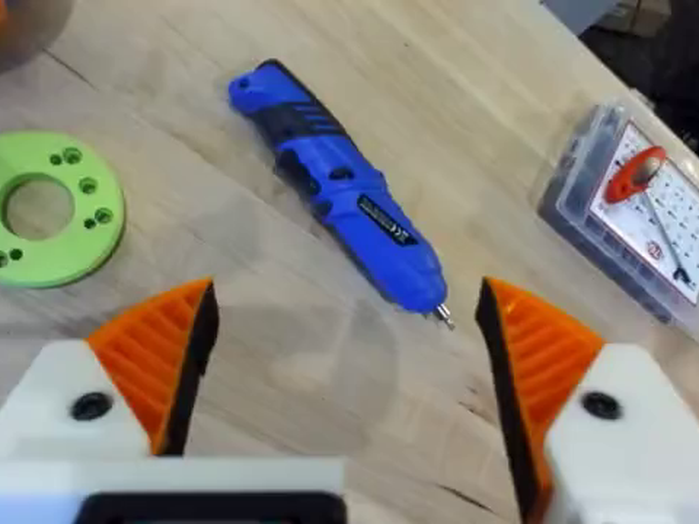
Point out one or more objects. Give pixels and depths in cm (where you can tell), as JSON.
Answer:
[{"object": "screwdriver", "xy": [341, 181], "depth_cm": 34.9}, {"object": "disc", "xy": [32, 207], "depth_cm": 30.3}, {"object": "clear parts box", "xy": [640, 205]}]

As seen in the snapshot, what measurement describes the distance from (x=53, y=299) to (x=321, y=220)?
0.177 metres

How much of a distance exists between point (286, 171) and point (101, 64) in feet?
0.436

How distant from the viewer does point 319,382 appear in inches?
14.51

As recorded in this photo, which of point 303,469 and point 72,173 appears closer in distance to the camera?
point 303,469

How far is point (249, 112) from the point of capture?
0.352 m

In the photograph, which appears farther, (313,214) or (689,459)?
(313,214)

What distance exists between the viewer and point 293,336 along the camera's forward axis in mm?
364

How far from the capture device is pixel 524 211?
0.460 metres

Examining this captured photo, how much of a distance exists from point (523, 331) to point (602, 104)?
1.422 feet

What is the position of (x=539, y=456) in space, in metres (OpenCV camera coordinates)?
(0.039, 0.040, 0.110)

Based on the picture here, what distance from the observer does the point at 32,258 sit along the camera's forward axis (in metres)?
0.288

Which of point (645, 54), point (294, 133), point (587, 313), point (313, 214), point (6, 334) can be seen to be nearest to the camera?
point (6, 334)

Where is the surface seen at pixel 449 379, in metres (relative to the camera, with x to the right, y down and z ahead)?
(0.076, 0.090, 0.411)

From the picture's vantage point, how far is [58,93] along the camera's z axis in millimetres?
319

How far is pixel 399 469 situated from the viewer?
1.269ft

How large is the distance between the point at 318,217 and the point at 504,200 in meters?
0.171

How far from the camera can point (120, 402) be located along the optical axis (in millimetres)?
116
